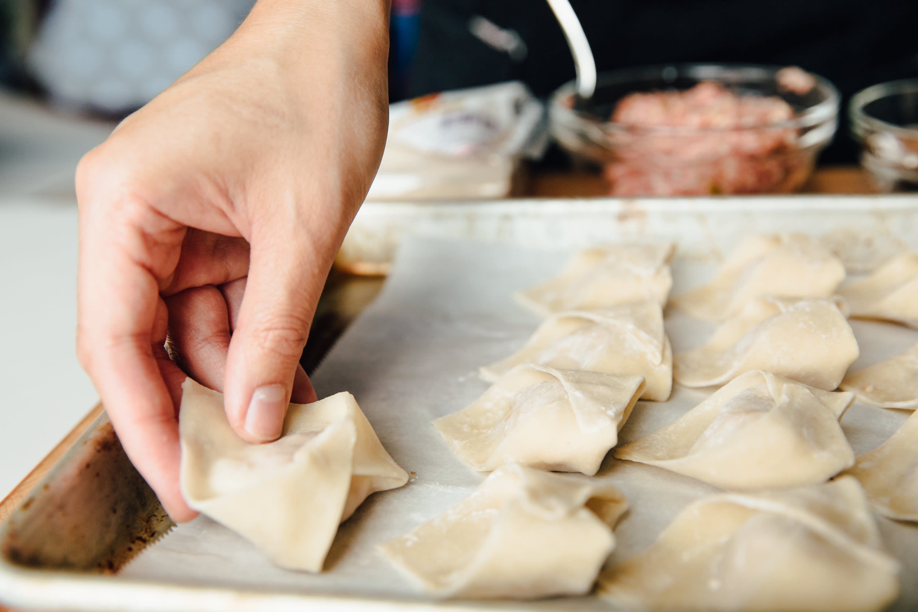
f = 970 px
**Question:** From the camera, how far is the ground meat filling at (706,150)?
**Answer:** Roughly 46.6 centimetres from the viewpoint.

**Question:** the camera and pixel (814,276) more than 91 centimetres apart?
**Answer:** No.

**Question:** Distance of the wonton wrapper at (514,537) from the lens?
**Answer:** It's roughly 27.4 centimetres from the lens.

**Question:** Distance, the wonton wrapper at (514,537) to pixel (814,276)?
**Answer:** Roughly 20.5 centimetres.

